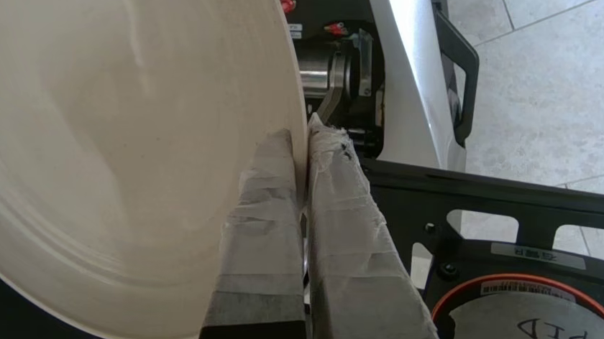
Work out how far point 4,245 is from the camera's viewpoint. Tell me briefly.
Measured from the camera, point 4,245 is 20.2 centimetres away.
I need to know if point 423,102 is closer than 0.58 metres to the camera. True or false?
false
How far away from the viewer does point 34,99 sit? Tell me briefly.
The camera sees point 34,99 at a depth of 19.9 centimetres.
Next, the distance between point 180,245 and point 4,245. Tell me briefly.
The Euclidean distance from point 180,245 to point 4,245 measures 8.3 centimetres.
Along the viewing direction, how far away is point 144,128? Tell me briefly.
From the lens, point 144,128 is about 19.4 centimetres away.
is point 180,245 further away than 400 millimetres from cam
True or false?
false
